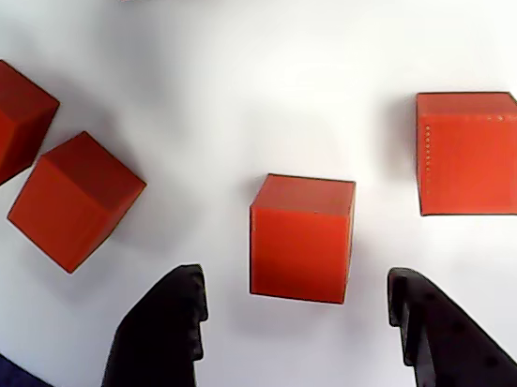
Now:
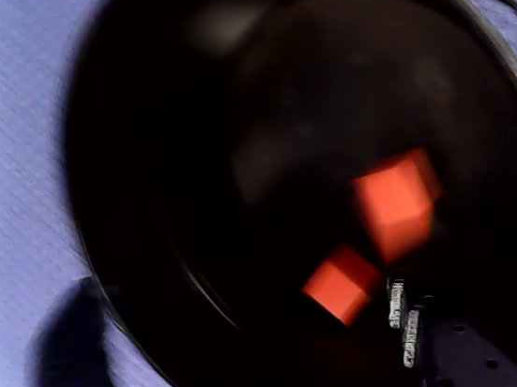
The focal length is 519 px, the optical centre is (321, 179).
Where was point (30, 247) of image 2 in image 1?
out of view
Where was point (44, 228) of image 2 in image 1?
out of view
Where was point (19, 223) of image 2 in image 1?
out of view
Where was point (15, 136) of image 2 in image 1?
out of view
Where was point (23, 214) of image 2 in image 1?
out of view
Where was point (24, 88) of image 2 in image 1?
out of view
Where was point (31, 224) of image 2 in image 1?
out of view
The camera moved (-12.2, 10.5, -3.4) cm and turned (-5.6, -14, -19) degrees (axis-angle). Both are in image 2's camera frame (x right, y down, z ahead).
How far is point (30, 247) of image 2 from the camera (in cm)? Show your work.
Match in image 1: out of view, so can't triangulate
Depth by eye ~ 27.1 cm
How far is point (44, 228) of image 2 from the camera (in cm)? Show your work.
Match in image 1: out of view, so can't triangulate
Depth by eye ~ 27.0 cm
